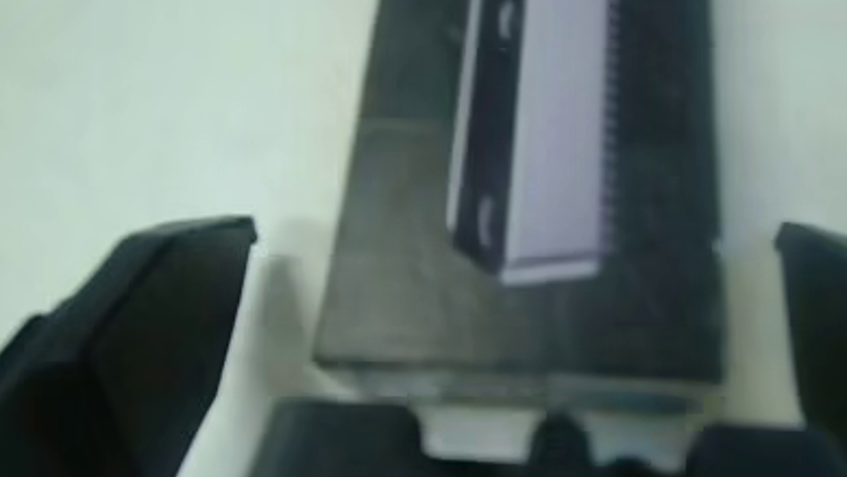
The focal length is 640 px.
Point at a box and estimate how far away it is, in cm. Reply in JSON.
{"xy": [525, 247], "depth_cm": 9.4}
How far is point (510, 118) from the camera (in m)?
0.102
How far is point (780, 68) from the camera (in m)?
0.132
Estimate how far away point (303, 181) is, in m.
0.129
